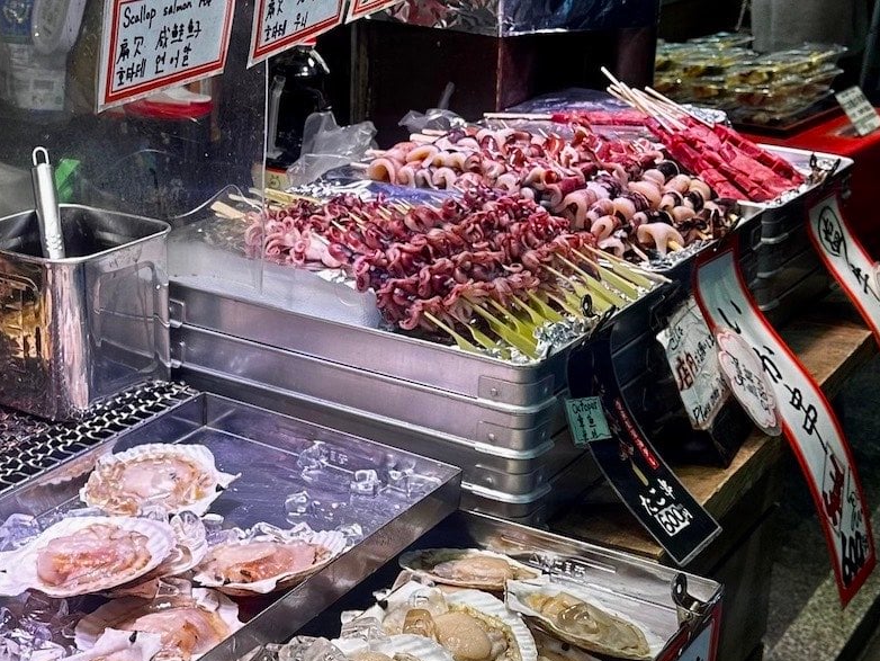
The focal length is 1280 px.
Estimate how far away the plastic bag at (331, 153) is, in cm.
358.0
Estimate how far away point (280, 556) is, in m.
1.883
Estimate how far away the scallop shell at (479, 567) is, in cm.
207.6
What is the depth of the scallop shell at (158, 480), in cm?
211.3
